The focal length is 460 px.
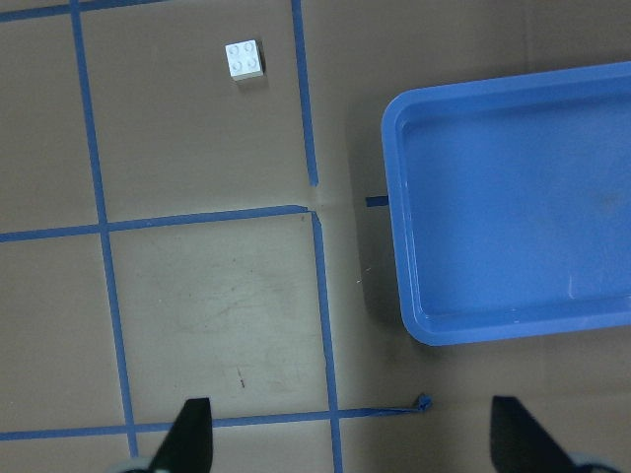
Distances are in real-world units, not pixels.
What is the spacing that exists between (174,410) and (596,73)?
23.05 inches

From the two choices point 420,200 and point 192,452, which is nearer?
point 192,452

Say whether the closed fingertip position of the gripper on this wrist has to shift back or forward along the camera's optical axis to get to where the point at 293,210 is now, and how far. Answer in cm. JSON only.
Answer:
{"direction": "forward", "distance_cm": 35.0}

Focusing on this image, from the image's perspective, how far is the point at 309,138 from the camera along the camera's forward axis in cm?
50.3

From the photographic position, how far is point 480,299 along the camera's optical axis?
508 mm

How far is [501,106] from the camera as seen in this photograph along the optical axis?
0.485 meters

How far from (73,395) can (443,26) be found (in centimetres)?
59.7

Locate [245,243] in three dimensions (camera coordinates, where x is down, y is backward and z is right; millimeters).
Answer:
(9, -517, -85)

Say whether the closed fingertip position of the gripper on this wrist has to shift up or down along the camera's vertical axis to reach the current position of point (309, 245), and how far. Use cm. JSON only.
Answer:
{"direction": "up", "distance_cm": 4.7}

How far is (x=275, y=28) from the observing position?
0.495 metres

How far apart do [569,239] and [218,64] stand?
1.409 feet

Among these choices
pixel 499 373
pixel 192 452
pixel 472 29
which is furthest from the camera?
pixel 499 373

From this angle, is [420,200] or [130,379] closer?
[420,200]

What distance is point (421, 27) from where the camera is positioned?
0.487 metres

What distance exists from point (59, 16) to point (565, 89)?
0.548 metres

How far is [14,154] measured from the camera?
20.46 inches

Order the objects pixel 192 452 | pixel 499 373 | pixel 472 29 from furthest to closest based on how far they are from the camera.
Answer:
pixel 499 373 → pixel 472 29 → pixel 192 452

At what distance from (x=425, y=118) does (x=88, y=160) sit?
0.379 metres

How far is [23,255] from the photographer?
0.530m

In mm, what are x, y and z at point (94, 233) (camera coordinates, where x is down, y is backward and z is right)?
(-3, -523, -259)

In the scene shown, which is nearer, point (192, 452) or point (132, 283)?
point (192, 452)

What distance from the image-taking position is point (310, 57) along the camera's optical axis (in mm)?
496

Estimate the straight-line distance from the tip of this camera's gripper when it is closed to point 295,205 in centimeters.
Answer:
36.4

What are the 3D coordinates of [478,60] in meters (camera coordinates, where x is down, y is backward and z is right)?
(-0.188, -0.487, 0.170)

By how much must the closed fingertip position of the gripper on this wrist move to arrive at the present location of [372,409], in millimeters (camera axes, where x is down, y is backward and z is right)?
(142, -366, 49)

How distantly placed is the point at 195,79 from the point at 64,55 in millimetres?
151

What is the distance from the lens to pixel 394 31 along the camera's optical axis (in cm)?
48.9
